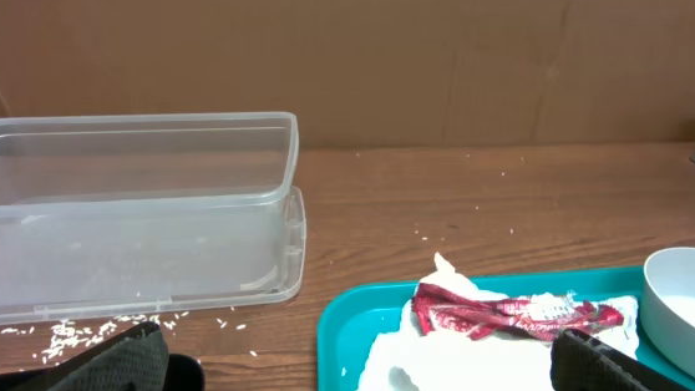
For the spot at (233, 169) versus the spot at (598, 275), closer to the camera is the spot at (598, 275).
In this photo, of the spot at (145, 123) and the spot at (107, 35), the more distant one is the spot at (107, 35).
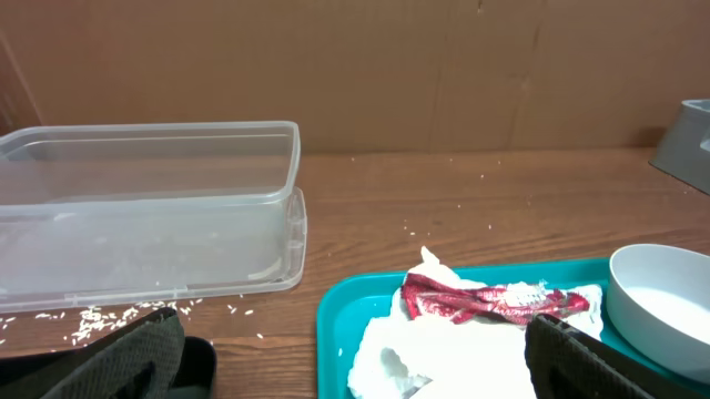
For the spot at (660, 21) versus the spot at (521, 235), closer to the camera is the spot at (521, 235).
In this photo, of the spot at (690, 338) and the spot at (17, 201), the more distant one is the spot at (17, 201).
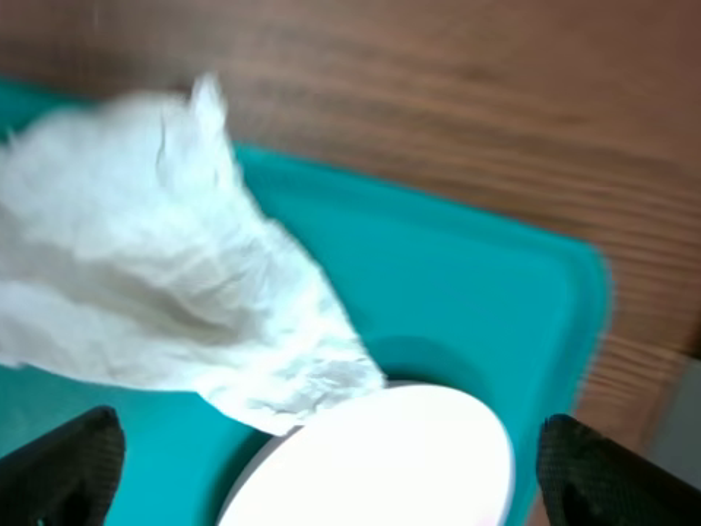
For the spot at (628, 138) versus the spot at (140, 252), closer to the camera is the spot at (140, 252).
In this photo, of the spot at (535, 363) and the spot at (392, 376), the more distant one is the spot at (535, 363).
